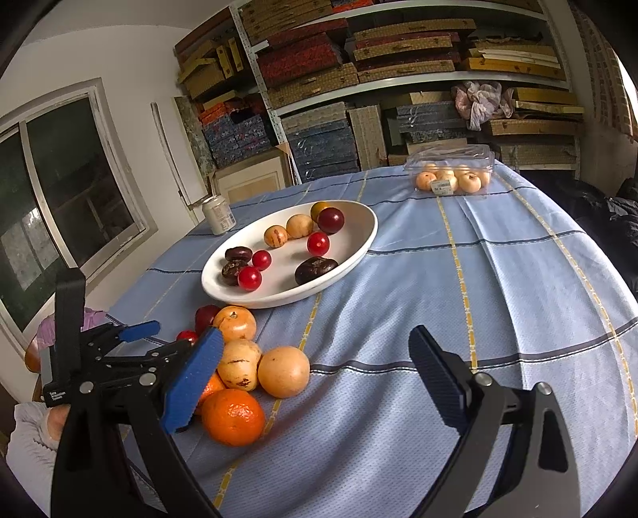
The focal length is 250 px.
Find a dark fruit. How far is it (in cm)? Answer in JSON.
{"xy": [315, 267], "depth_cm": 25.8}
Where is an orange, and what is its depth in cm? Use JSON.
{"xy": [233, 418], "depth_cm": 13.4}
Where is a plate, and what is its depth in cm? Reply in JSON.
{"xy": [351, 243], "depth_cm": 32.6}
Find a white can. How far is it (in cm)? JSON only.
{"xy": [215, 209], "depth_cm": 52.7}
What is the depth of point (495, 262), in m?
0.21
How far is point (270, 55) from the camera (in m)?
0.97
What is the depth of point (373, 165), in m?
1.32
